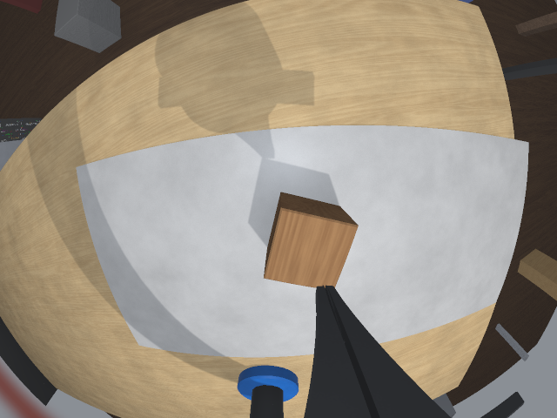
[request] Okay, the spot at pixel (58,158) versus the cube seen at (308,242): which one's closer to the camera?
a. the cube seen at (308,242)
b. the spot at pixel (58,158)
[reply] a
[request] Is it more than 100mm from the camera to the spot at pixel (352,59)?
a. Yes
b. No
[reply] a
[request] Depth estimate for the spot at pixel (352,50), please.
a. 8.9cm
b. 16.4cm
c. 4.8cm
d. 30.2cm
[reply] b
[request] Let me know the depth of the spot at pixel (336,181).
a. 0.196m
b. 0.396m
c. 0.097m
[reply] a
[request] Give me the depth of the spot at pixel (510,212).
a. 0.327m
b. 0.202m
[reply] b
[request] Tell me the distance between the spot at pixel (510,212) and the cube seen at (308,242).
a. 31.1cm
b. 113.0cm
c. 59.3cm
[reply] a
